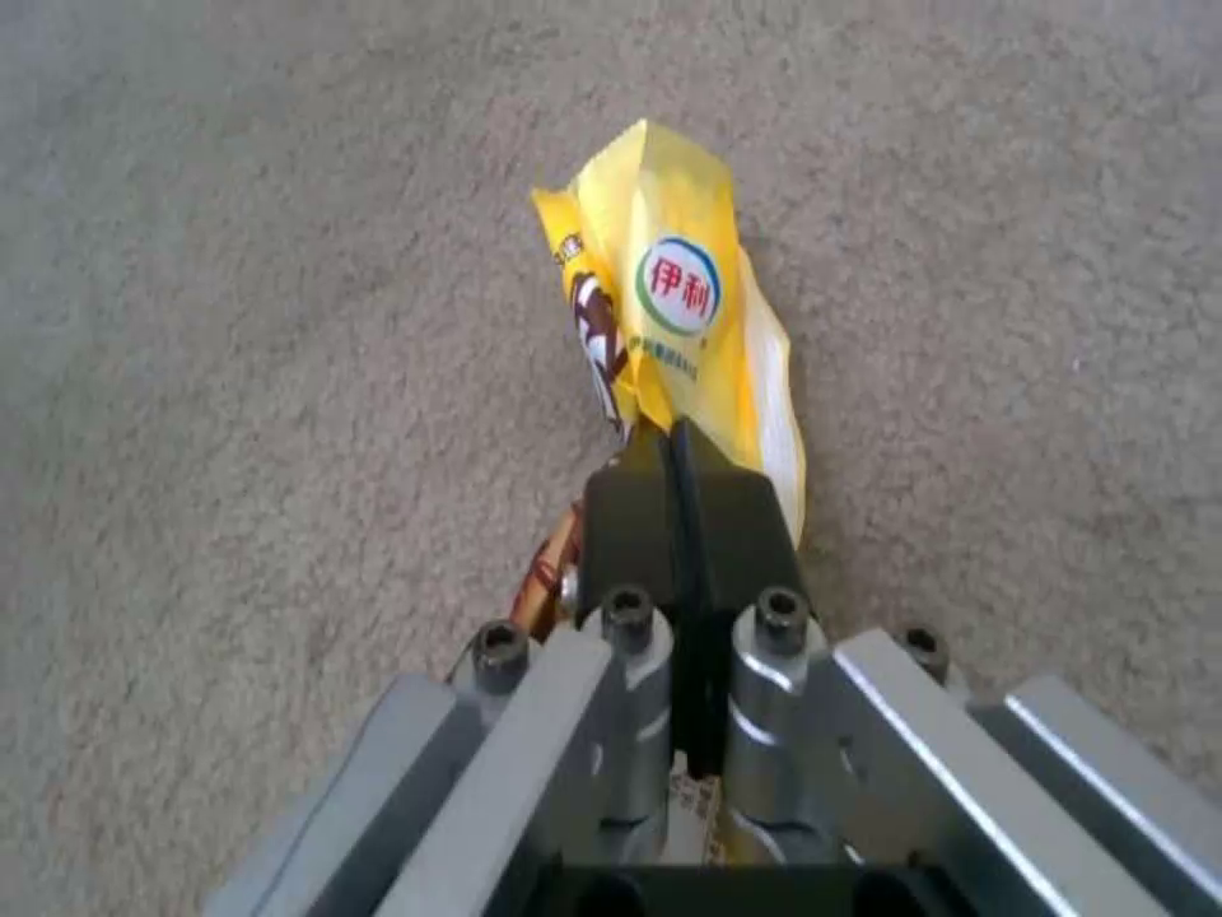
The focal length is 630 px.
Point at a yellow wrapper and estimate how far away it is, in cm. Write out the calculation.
Location: (681, 333)
Edge pixels: (594, 374), (772, 313)
Apparent span = √((772 - 594)² + (374 - 313)²) = 188 px
True span ≈ 4.1 cm
Depth = focal length × true span / apparent span = 630 × 4.1 / 188 = 13.7 cm
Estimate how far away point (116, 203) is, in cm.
19.6
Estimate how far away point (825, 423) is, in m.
0.14
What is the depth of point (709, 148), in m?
0.17
